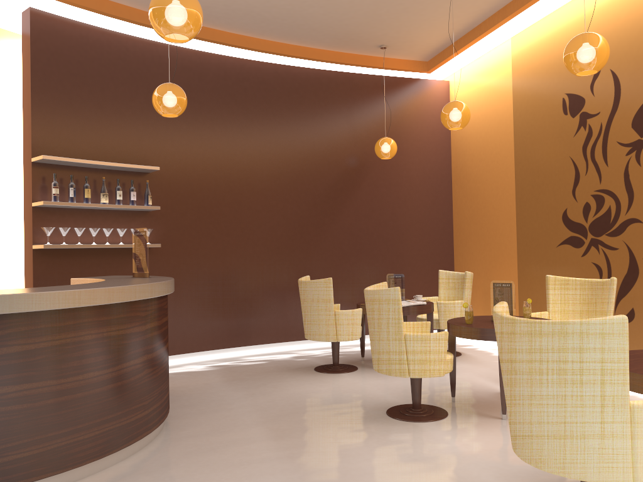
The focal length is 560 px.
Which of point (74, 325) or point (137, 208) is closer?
point (74, 325)

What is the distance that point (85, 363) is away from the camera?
3.21 m

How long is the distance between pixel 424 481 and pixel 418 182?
5571 millimetres

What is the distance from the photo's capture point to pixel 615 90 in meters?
5.33

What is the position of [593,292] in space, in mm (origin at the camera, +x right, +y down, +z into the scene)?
(2452, 461, 5016)

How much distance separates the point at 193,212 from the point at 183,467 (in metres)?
3.87

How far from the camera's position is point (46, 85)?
567 cm

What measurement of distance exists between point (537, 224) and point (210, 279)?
3948 millimetres

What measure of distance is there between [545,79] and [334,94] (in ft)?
9.08

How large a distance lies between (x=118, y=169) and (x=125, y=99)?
82 cm

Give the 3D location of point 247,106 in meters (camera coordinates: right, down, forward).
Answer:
(-0.96, -1.74, 7.19)

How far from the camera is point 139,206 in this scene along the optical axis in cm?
609

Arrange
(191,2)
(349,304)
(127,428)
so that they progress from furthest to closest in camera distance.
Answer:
(349,304)
(127,428)
(191,2)

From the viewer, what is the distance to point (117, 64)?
6226mm

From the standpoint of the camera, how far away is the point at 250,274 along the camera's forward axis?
7.15 m

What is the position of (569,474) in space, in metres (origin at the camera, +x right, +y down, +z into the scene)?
(1.00, 0.94, 2.24)

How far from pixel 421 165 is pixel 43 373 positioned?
6.21 meters

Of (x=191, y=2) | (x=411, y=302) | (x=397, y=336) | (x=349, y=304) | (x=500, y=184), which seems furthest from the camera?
(x=349, y=304)

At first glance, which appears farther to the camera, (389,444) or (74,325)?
(389,444)

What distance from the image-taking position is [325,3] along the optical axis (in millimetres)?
6093

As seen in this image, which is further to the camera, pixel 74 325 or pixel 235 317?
pixel 235 317

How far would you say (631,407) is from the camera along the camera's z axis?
7.03 ft

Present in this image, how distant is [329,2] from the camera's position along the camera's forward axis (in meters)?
6.06
